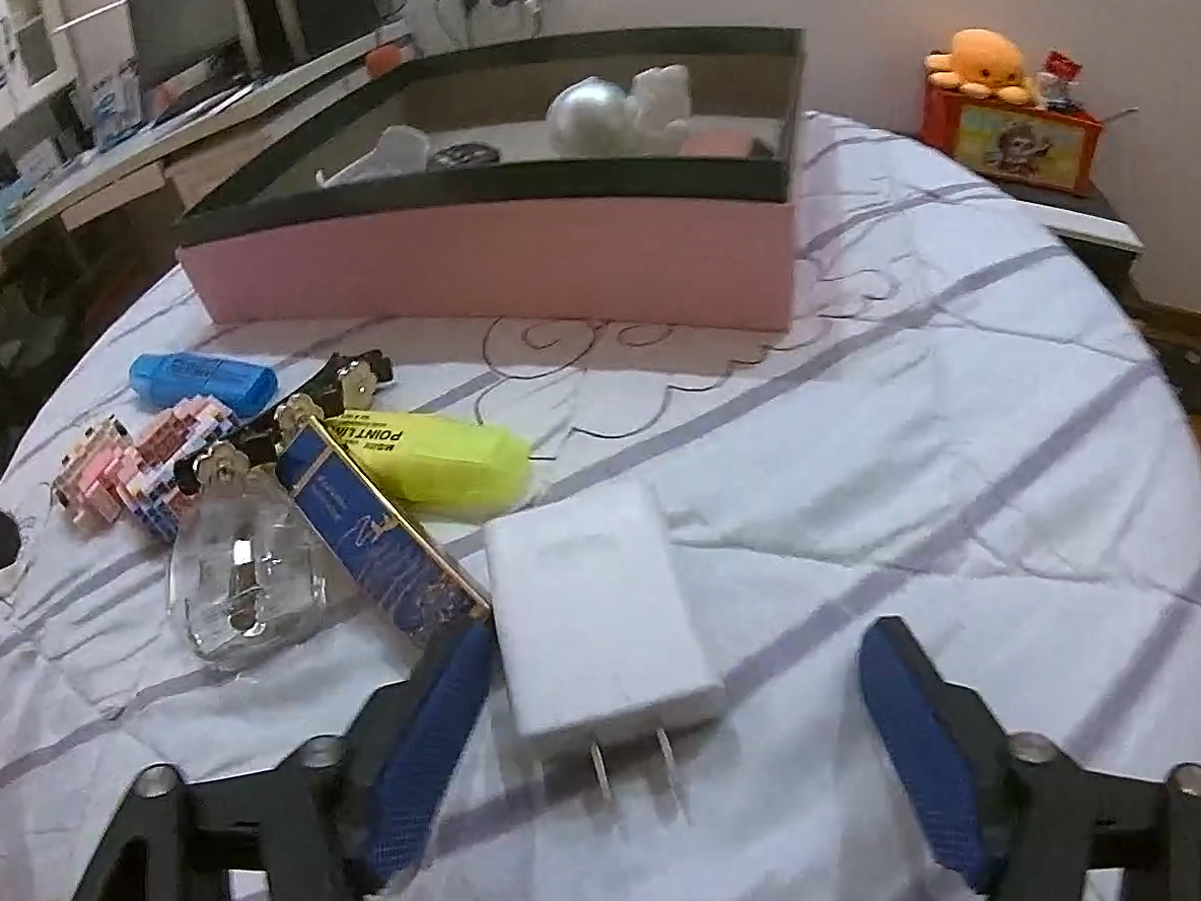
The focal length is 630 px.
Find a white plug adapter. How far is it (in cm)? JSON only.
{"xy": [597, 607], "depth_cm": 11.6}
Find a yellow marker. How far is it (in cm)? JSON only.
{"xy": [441, 456], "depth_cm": 15.7}
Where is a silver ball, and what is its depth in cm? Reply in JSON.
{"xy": [587, 114], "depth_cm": 25.7}
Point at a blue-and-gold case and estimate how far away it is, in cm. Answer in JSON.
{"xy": [379, 532], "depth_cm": 13.5}
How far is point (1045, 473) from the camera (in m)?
0.148
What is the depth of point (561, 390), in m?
0.187
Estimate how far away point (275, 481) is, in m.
0.144
